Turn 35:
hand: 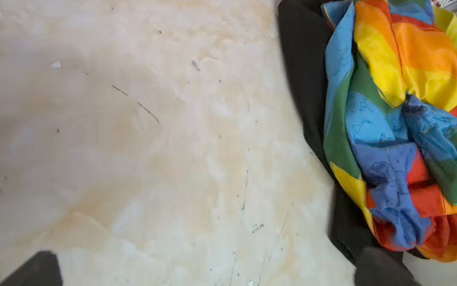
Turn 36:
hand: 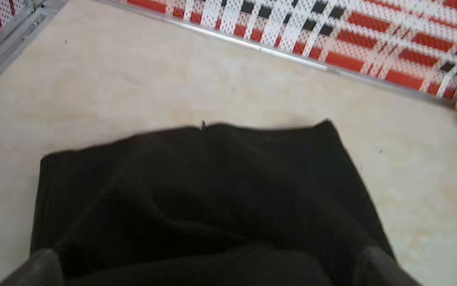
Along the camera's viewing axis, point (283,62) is 481 millimetres out.
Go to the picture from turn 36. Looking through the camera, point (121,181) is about 240 millimetres away.
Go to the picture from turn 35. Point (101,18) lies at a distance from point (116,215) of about 144 millimetres.
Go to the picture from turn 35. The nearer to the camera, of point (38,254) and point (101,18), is point (38,254).
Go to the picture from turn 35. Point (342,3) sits 413 millimetres from the camera.
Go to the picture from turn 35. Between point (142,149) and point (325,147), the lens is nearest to point (142,149).
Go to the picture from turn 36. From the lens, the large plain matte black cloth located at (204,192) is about 303 millimetres away.
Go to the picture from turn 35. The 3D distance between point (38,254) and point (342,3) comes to 438 millimetres.
